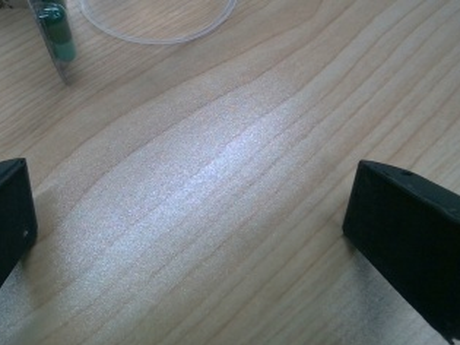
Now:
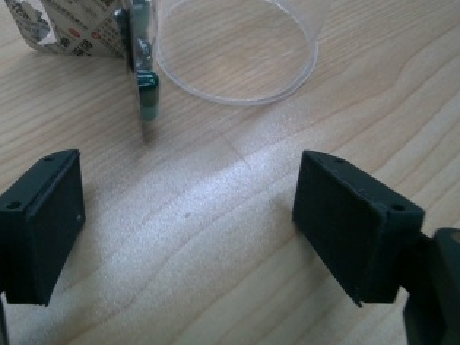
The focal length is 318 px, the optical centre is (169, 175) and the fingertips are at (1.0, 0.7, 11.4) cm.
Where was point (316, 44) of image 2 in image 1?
out of view
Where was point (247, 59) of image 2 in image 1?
[170, 1]
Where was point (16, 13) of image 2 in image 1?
out of view
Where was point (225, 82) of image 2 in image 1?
[148, 24]
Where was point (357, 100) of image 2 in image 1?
[277, 32]
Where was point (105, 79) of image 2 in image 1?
[28, 29]
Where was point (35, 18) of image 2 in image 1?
out of view
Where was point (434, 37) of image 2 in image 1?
out of view
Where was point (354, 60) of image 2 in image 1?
out of view
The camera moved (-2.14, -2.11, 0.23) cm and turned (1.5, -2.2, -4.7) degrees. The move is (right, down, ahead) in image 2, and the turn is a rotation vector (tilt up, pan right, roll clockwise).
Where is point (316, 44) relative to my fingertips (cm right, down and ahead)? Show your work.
Same point in image 1: out of view, so can't triangulate
Depth by eye ≈ 13.8 cm
Right of the camera = (x − centre x) × depth / focal length = (316 − 169) × 13.8 / 318 = 6.4 cm
Down from the camera = (y − centre y) × depth / focal length = (44 − 175) × 13.8 / 318 = -5.7 cm
Offset = (right, down, depth) − fingertips = (6.4, -5.7, 13.8) − (1.0, 0.7, 11.4) = (5.4, -6.4, 2.4) cm
Is that point where the fingertips would close? no
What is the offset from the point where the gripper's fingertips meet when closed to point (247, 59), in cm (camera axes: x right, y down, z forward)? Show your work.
Same point in image 1: (170, 1)
Lens distortion: small
With the camera's turn undone = (170, 1) rotated by (-1.5, 2.2, 4.7) degrees = (196, 13)
Parallax in x = 196 − 247 = -51 px
Pixels from centre = 196 − 169 = 27 px
Depth = (focal length × move right − pixels from centre × move ahead) / parallax = (318 × (-2.14) − 27 × 0.23) / (-51) = (-680.52 − 6.21) / (-51) = -686.73 / (-51) = 13.5 cm
Right of the camera = (x − centre x) × depth / focal length = (247 − 169) × 13.5 / 318 = 3.3 cm
Down from the camera = (y − centre y) × depth / focal length = (59 − 175) × 13.5 / 318 = -4.9 cm
Offset = (right, down, depth) − fingertips = (3.3, -4.9, 13.5) − (1.0, 0.7, 11.4) = (2.3, -5.6, 2.1) cm
Is that point where the fingertips would close? no
